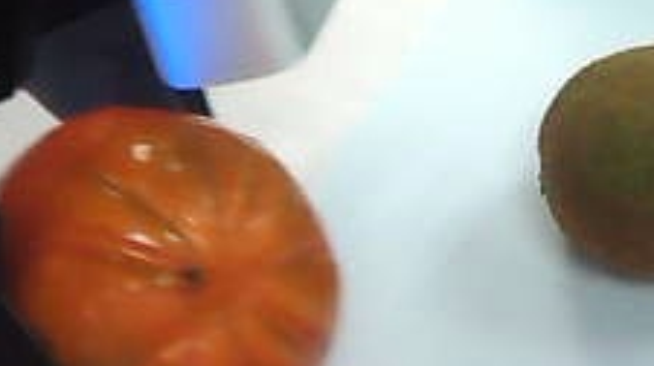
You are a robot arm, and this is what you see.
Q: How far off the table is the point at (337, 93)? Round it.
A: 0 centimetres
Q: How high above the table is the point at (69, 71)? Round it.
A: 9 centimetres
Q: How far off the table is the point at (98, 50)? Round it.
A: 9 centimetres
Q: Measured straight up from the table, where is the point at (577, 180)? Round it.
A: 4 centimetres
